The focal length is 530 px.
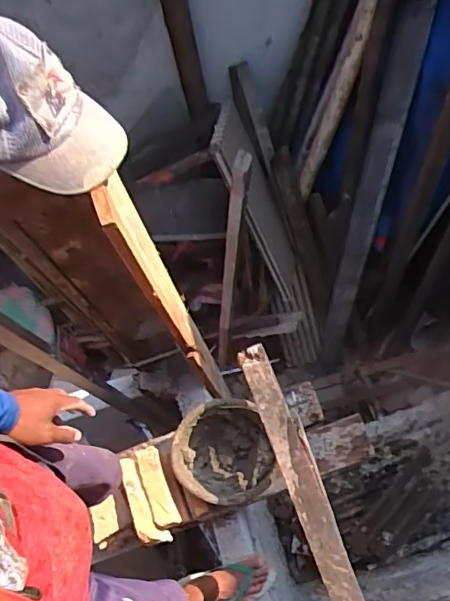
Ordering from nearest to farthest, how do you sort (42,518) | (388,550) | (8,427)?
(42,518) < (8,427) < (388,550)

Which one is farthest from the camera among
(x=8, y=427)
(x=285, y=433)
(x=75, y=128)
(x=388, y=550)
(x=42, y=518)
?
(x=388, y=550)

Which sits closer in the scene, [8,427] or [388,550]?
[8,427]

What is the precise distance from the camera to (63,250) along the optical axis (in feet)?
3.316

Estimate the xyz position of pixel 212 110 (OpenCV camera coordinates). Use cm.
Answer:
(-3.0, -77.4, 257.4)

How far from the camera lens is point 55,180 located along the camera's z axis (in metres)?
0.743

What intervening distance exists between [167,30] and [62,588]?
221.4 cm

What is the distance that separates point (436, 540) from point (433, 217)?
5.231ft

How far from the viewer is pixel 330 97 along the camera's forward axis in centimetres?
229.9

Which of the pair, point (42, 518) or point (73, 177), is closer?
point (42, 518)

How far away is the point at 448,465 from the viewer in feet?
7.739

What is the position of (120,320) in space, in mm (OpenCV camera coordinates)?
(-222, 59, 1223)

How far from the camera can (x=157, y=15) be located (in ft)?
7.345

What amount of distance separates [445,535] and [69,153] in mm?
2380

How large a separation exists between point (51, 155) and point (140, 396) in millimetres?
895

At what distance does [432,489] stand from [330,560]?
1.706 metres

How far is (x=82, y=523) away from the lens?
0.546 metres

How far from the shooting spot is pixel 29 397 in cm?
69.6

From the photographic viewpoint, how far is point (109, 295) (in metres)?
1.158

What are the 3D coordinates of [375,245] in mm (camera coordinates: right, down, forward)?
(791, -257, 2813)

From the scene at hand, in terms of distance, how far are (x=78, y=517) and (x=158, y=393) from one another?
920mm

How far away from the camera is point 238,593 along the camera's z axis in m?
1.207
